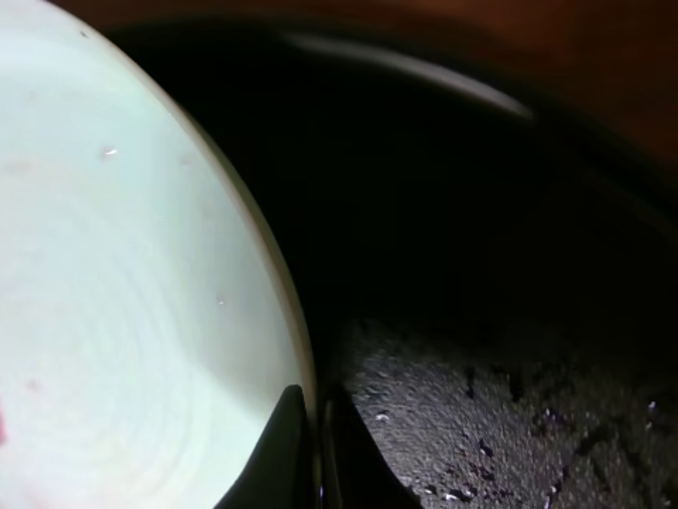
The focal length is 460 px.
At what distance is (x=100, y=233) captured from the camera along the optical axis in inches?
4.78

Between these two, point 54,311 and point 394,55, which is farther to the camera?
point 54,311

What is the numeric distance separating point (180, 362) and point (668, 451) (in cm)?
11.9

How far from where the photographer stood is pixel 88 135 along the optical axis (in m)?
0.12

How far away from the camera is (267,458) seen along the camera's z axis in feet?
0.21

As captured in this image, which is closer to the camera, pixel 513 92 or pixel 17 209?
pixel 513 92

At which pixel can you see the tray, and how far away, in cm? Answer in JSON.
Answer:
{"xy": [533, 283], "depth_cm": 11.2}

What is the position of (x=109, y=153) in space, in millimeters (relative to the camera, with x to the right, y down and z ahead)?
(-61, -27, 116)

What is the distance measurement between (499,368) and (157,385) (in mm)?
90

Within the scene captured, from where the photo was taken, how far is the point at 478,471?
4.64 inches

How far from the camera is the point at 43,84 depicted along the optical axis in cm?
11.5

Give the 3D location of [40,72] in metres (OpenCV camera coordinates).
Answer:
(-0.079, -0.048, 0.114)

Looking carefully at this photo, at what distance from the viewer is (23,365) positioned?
0.438 ft

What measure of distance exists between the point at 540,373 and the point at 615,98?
67 millimetres

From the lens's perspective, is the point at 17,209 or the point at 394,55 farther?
the point at 17,209

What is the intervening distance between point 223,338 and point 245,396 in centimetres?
1.6

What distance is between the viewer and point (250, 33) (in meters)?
0.11

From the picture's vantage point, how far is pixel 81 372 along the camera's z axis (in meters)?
0.13
